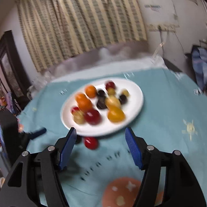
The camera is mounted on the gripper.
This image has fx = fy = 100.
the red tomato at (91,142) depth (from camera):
19.5 cm
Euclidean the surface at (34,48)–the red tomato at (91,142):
141.8 cm
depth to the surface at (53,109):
38.5 cm
